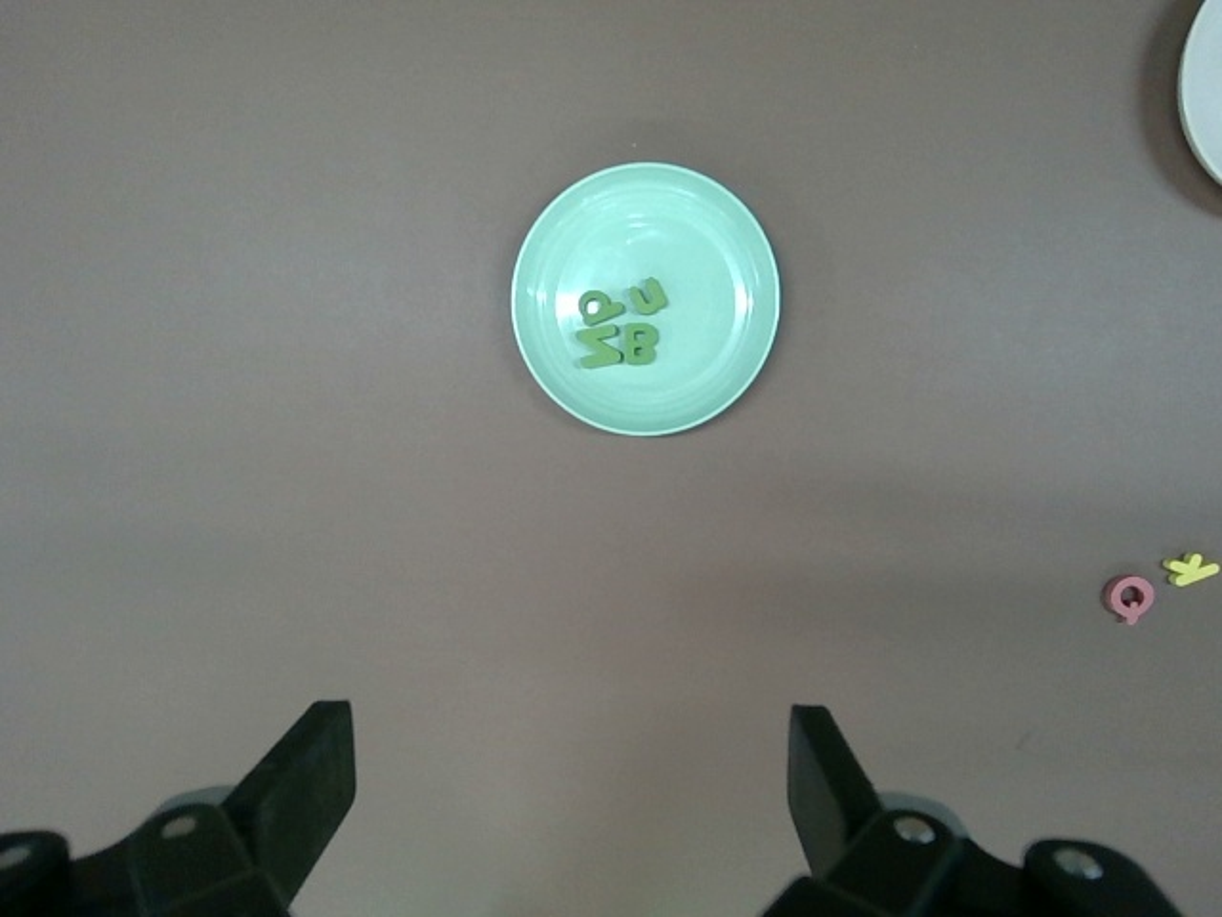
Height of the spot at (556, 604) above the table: 0 cm
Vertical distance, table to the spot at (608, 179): 2 cm
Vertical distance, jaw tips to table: 43 cm
